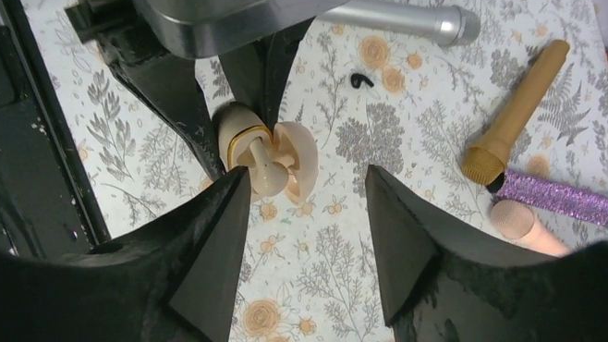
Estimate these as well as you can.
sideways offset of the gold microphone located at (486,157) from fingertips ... 8.3 inches right
